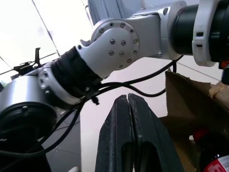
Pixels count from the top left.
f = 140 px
<question>Which is nearer in depth, the spot at (74, 100) or the spot at (210, 12)?
A: the spot at (210, 12) B: the spot at (74, 100)</question>
<answer>A</answer>
<question>Depth reading at the spot at (186, 24)?
A: 0.050 m B: 0.220 m C: 0.134 m D: 0.082 m</question>
<answer>C</answer>
<question>What's the depth to the spot at (83, 64)?
A: 0.256 m B: 0.159 m</question>
<answer>B</answer>
<question>Depth reading at the spot at (86, 85)?
A: 0.097 m B: 0.167 m</question>
<answer>B</answer>
<question>distance from camera to the spot at (146, 127)?
A: 0.120 m B: 0.062 m C: 0.442 m D: 0.230 m</question>
<answer>B</answer>
